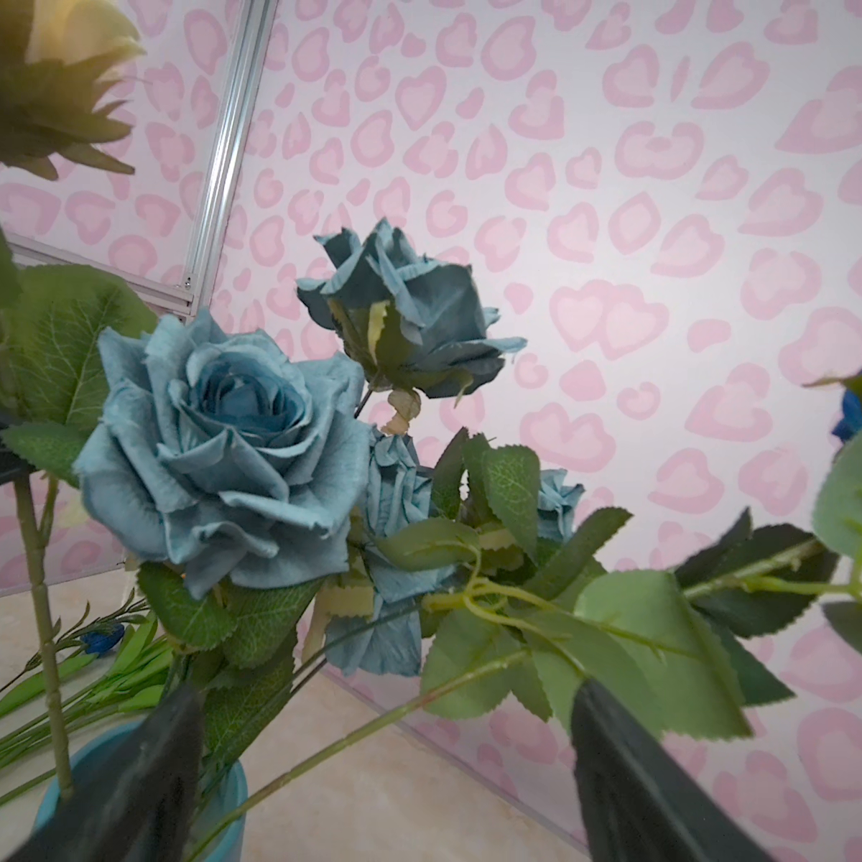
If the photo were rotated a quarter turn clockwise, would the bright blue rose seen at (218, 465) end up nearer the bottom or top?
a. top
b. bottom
a.

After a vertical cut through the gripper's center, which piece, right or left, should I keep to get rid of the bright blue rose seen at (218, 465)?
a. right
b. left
a.

